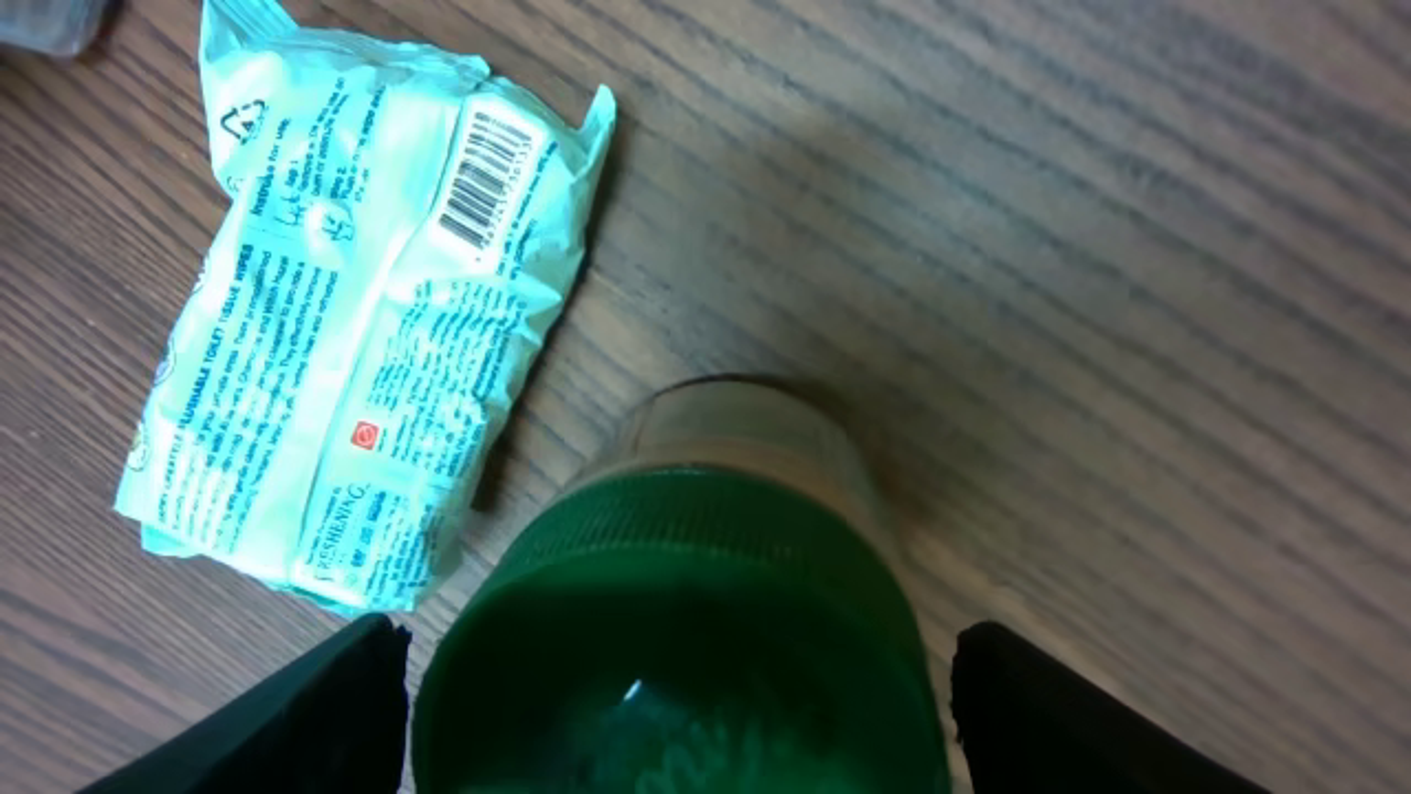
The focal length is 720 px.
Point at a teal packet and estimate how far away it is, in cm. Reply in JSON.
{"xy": [408, 177], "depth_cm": 13.7}
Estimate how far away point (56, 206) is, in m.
0.174
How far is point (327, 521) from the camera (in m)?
0.146
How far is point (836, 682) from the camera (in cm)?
7.6
